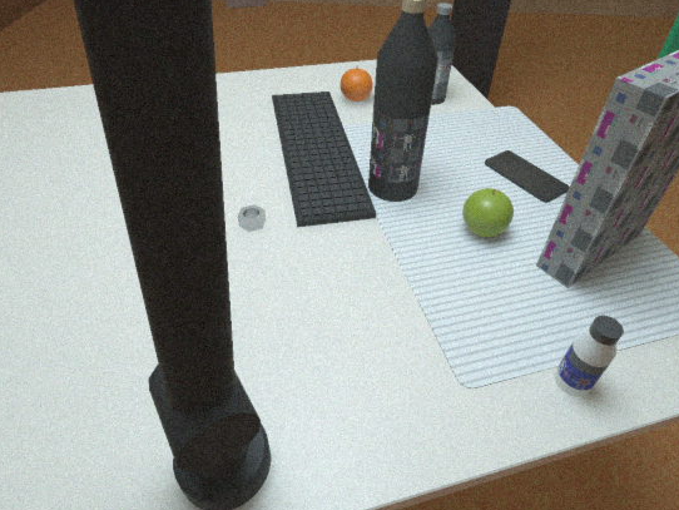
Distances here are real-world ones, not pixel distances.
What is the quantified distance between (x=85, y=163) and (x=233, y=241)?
0.361 metres

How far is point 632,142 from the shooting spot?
51.8 centimetres

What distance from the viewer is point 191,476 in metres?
0.463

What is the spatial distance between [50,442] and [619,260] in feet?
2.577

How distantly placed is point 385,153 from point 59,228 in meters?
0.522

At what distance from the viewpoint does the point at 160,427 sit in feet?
1.748

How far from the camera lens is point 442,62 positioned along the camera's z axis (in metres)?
0.998

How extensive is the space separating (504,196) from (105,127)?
612mm

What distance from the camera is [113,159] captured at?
0.778 ft

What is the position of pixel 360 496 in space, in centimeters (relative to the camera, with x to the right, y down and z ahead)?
(2.1, 24.2, 48.3)

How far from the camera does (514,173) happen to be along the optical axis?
2.837 ft

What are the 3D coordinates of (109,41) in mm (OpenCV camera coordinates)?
(-91, -85, 191)

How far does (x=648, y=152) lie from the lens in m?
0.537

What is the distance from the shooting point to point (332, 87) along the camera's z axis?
1120 millimetres

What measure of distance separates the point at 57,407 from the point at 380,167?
1.789ft

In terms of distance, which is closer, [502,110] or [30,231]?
[30,231]

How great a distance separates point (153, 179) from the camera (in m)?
0.233

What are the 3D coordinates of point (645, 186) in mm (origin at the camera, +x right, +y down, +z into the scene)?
(401, -90, 614)

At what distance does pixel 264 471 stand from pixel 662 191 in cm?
65.7
